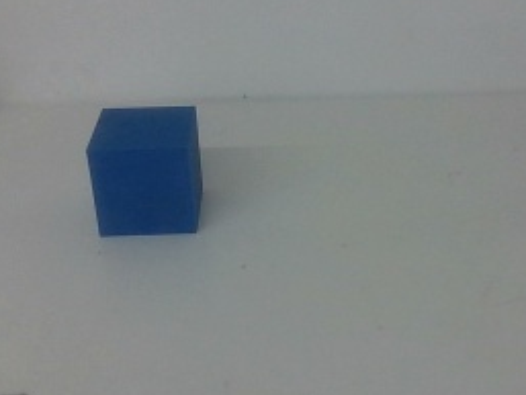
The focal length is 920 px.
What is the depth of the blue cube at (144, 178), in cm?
51.5
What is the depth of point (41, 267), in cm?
47.2
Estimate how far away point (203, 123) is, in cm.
62.4
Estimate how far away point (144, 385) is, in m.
0.387
